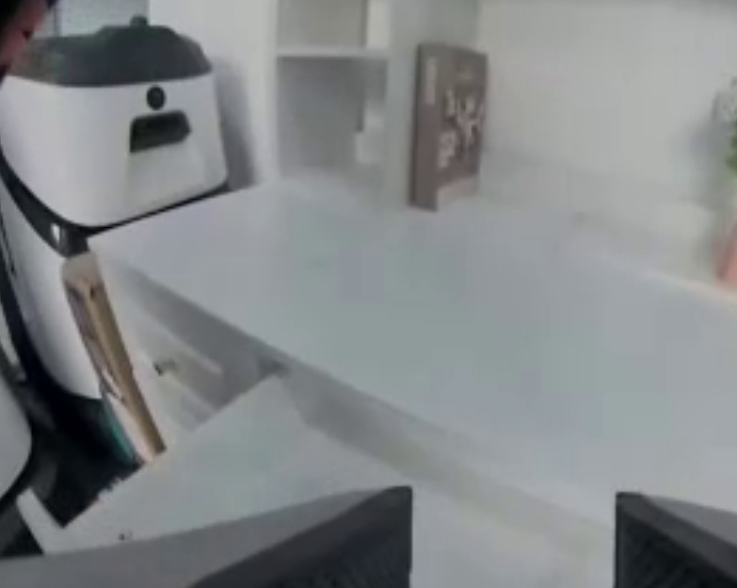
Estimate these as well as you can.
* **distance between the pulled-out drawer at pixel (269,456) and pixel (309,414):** 6 centimetres.
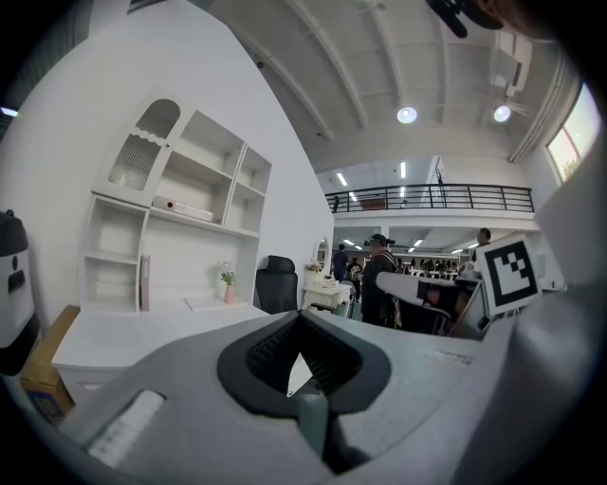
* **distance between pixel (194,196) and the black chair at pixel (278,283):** 105 centimetres.
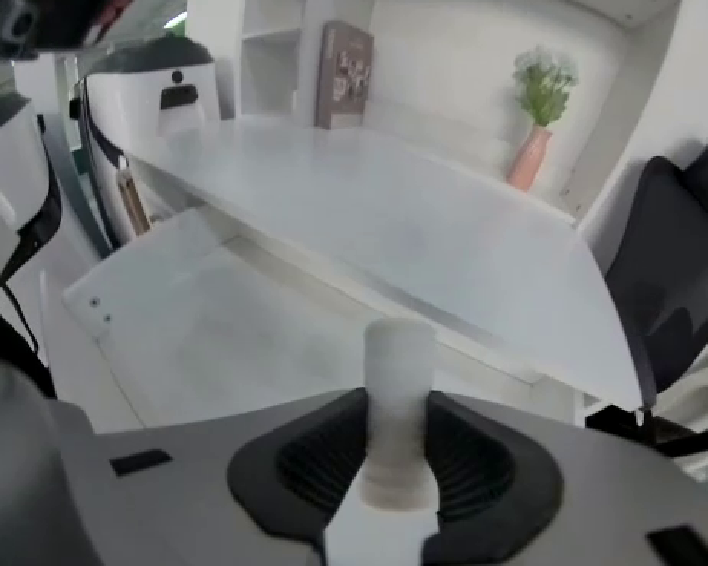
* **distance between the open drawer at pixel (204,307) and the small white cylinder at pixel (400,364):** 30 centimetres.
